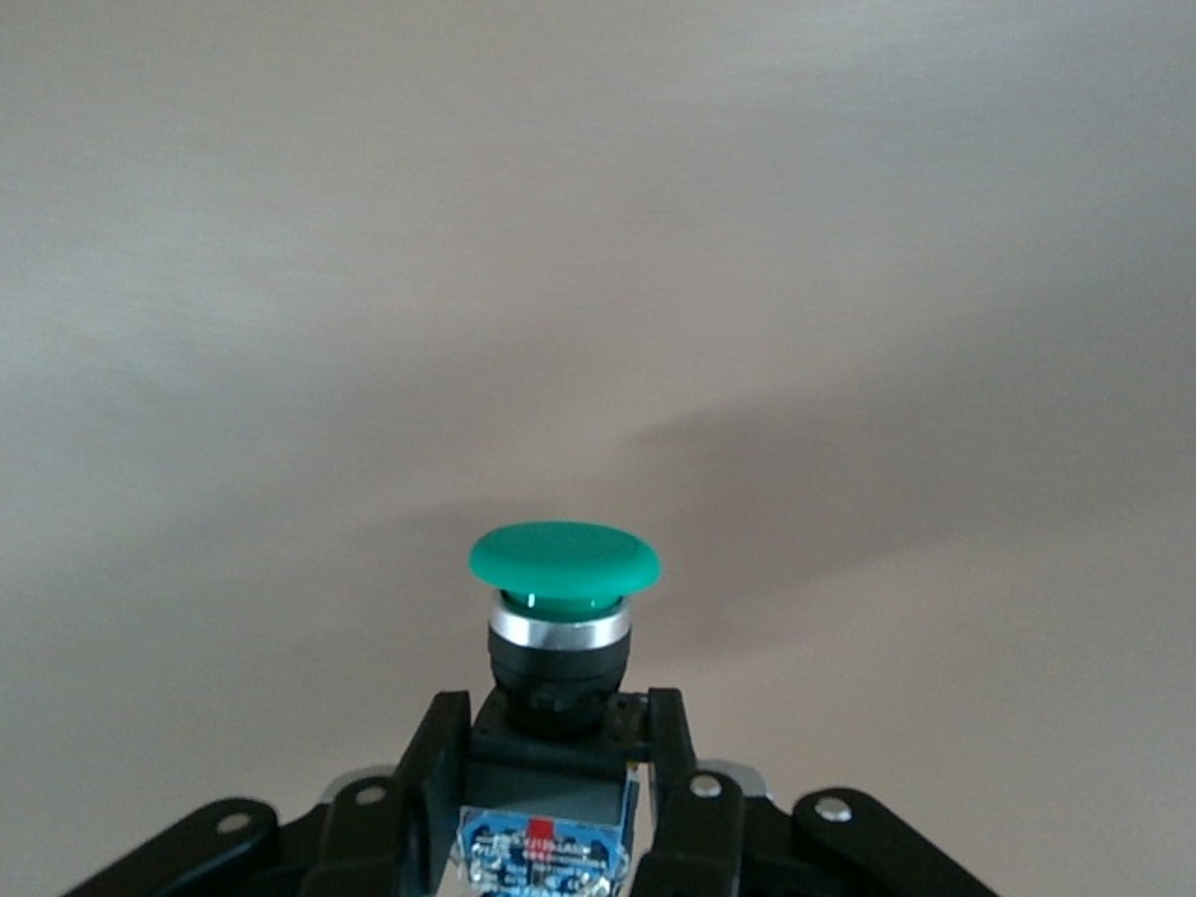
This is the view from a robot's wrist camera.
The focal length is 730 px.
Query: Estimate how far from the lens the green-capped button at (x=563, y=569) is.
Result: 13.9 centimetres
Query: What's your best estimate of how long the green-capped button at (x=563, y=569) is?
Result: 3.7 centimetres
